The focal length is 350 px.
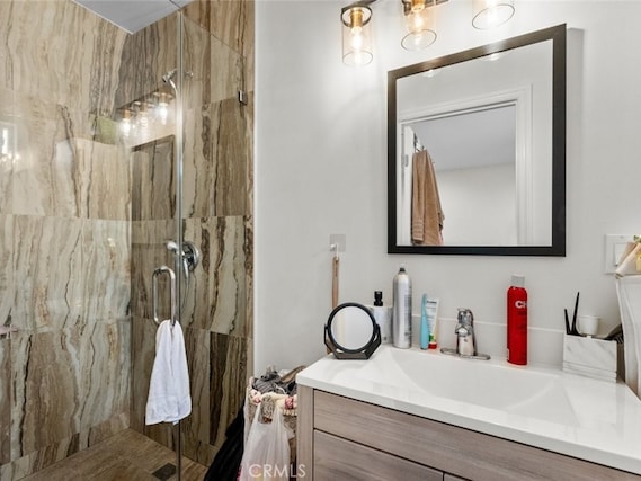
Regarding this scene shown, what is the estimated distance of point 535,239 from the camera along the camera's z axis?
1.10 metres

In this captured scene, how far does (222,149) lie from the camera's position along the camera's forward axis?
1.65m

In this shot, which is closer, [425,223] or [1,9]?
[425,223]

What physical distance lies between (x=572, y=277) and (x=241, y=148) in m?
1.41

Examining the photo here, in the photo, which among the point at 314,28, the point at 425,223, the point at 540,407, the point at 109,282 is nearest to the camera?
the point at 540,407

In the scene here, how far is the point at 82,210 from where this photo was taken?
180cm

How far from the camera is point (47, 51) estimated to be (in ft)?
5.50

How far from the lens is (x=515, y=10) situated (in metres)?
1.14

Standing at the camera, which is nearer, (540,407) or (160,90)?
(540,407)

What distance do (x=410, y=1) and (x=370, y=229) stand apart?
825 mm

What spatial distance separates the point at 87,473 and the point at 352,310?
154 cm

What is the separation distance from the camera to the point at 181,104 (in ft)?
5.23

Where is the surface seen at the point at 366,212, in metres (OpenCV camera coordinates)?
(0.18, -0.11, 1.39)

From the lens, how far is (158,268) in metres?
1.67

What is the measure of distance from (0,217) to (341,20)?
5.56 feet

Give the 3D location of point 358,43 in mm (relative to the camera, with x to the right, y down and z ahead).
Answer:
(146, -757, 1333)

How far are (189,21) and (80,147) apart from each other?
2.84 ft

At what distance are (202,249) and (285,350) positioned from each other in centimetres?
62

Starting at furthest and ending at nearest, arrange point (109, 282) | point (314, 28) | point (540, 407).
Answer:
point (109, 282) → point (314, 28) → point (540, 407)

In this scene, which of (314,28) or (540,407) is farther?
(314,28)

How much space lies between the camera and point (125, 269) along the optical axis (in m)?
1.85

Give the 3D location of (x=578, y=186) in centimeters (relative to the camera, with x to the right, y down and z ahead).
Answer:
(77, -16, 106)

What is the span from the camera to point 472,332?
1165mm
